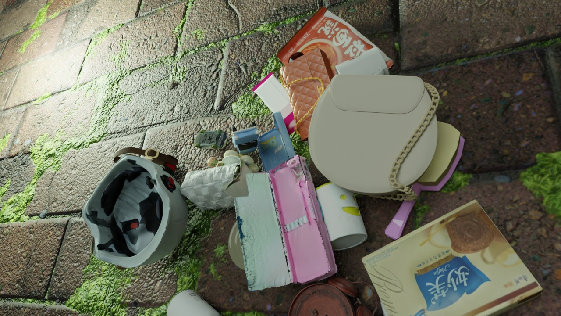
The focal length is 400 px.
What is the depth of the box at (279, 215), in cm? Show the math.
Edges: (277, 166), (306, 283)
Actual size: about 22.0 cm
Size in the image = sqrt((306 - 277)^2 + (283 - 166)^2) = 121 px
Distance from the camera = focal length * actual size / size in the image = 400 * 22.0 / 121 = 72.7 cm
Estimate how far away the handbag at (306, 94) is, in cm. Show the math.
Edges: (284, 64), (305, 140)
Actual size: about 17.0 cm
Size in the image = sqrt((305 - 284)^2 + (140 - 64)^2) = 79 px
Distance from the camera = focal length * actual size / size in the image = 400 * 17.0 / 79 = 86.1 cm
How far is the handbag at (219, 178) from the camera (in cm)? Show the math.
Edges: (188, 200), (255, 163)
Actual size: about 17.0 cm
Size in the image = sqrt((255 - 188)^2 + (200 - 163)^2) = 77 px
Distance from the camera = focal length * actual size / size in the image = 400 * 17.0 / 77 = 88.3 cm
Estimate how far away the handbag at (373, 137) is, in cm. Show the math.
Edges: (308, 136), (438, 136)
Actual size: about 22.2 cm
Size in the image = 438 - 308 = 130 px
Distance from the camera = focal length * actual size / size in the image = 400 * 22.2 / 130 = 68.3 cm
